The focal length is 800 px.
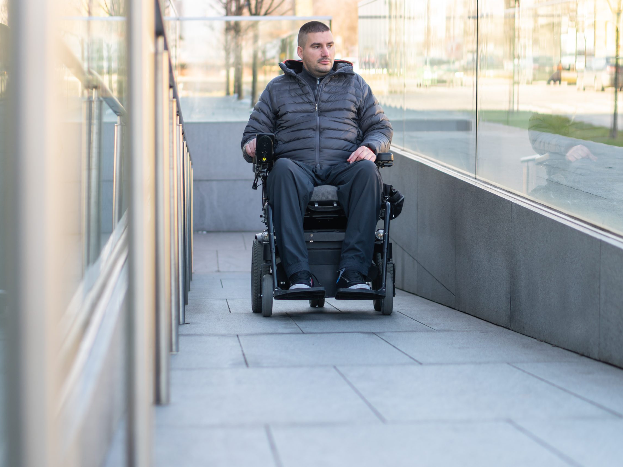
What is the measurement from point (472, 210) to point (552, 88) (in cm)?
97

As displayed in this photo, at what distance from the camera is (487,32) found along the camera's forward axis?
5.06m

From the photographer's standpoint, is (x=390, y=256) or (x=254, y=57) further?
(x=254, y=57)

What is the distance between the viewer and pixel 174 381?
278 centimetres

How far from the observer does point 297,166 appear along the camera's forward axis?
14.8 ft

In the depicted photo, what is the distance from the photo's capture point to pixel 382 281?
4505 millimetres

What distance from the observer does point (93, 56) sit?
2213 mm

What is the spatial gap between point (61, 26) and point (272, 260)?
301 centimetres

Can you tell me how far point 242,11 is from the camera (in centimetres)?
1252

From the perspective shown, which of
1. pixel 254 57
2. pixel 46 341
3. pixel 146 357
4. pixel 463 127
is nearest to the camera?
pixel 46 341

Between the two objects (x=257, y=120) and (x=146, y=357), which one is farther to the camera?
(x=257, y=120)

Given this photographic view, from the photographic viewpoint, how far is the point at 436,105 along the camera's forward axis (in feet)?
20.3

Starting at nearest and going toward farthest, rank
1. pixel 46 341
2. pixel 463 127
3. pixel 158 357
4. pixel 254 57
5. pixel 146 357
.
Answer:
pixel 46 341
pixel 146 357
pixel 158 357
pixel 463 127
pixel 254 57

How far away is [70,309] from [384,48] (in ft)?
20.4

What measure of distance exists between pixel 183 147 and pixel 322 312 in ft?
4.85

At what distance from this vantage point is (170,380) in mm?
2799

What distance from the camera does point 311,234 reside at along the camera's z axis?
14.9 ft

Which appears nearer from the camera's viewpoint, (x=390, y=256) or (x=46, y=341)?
(x=46, y=341)

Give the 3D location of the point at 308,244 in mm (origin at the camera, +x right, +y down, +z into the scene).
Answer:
(-15, 61, 4551)

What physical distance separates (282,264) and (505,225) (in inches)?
49.5

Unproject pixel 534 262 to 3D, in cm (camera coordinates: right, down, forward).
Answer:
(112, 15, 400)

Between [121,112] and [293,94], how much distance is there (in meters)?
2.37

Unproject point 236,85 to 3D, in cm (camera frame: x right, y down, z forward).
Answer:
(-104, -205, 1102)
